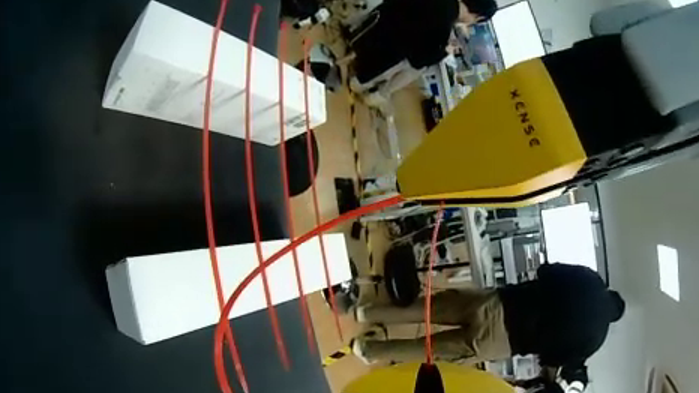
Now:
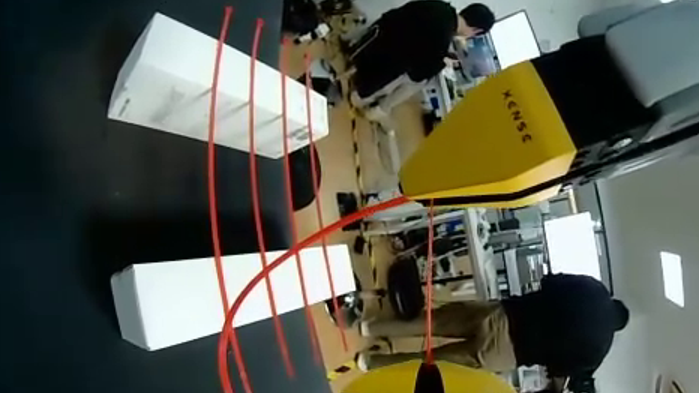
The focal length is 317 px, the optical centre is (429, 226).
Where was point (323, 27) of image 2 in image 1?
[323, 12]
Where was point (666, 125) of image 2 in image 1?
[680, 134]
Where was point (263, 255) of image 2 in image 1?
[258, 248]
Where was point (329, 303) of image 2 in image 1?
[325, 291]
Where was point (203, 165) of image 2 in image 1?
[198, 154]
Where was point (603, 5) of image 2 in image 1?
[612, 0]
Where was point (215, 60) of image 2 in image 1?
[211, 47]
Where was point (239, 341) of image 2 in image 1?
[234, 332]
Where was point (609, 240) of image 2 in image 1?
[606, 231]
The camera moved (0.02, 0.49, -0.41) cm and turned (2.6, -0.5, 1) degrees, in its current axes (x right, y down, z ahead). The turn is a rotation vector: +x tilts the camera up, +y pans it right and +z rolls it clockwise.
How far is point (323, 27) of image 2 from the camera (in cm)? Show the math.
Match in image 1: (323, 12)
Lens distortion: too large to triangulate
Depth by eye ≈ 179.5 cm
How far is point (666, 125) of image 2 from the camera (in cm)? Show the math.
Match in image 1: (680, 134)
Lens distortion: too large to triangulate
Depth by eye ≈ 5.8 cm
